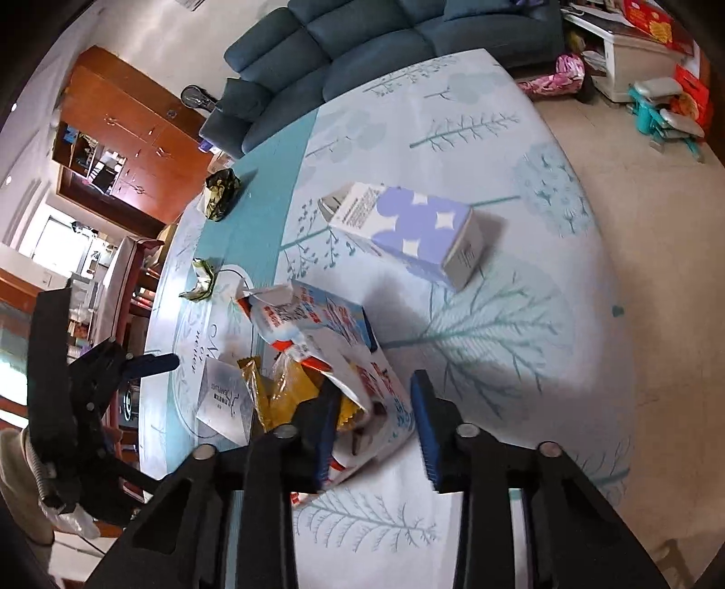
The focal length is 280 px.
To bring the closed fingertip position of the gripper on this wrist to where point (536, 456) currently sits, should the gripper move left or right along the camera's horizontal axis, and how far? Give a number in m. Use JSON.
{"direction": "right", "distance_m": 0.049}

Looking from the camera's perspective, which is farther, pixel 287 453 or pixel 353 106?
pixel 353 106

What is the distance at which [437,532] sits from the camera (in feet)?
0.432

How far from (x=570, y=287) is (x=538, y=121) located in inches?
6.63

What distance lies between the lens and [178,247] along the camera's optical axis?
0.519 metres

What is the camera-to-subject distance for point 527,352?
0.477 feet

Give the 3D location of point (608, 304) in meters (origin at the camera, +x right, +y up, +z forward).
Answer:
(0.144, 0.004, 0.126)

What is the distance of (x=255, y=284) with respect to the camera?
0.291 meters

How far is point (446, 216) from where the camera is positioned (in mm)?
151

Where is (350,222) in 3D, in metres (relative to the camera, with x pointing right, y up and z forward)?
(-0.016, 0.061, 0.187)

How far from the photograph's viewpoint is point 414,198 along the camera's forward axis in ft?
0.544

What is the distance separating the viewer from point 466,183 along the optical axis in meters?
0.198

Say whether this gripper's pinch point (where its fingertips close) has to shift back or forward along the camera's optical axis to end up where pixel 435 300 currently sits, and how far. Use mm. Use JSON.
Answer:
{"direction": "forward", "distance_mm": 55}

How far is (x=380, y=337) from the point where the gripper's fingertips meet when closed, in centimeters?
7.0

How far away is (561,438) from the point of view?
0.395 feet

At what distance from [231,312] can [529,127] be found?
0.374m

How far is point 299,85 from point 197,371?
2052 millimetres

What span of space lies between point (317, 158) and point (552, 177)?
0.274m

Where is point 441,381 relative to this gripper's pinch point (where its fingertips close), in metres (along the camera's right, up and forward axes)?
(0.041, -0.008, 0.037)

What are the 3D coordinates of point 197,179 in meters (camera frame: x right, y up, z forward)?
(-2.020, 1.498, 2.460)

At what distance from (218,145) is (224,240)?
5.944 feet

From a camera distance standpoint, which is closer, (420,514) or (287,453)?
(287,453)

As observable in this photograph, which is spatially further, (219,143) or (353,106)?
(219,143)

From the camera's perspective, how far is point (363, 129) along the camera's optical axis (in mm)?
289

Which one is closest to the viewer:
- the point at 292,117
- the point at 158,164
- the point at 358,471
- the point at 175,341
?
the point at 358,471

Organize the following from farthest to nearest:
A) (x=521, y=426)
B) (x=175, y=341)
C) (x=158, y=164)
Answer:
(x=158, y=164)
(x=175, y=341)
(x=521, y=426)

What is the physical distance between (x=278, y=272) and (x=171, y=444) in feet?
1.096
